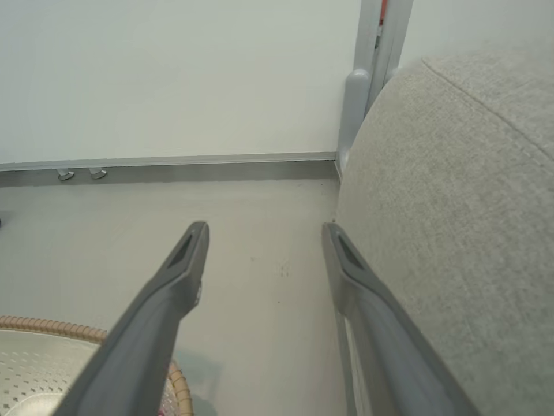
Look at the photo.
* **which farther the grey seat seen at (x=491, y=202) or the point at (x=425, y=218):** the point at (x=425, y=218)
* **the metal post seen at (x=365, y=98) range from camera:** 0.49 meters
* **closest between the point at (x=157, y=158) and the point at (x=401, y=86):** the point at (x=401, y=86)
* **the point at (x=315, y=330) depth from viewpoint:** 0.37 meters
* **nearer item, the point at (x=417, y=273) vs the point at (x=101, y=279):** the point at (x=417, y=273)
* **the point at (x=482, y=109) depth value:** 0.15 meters
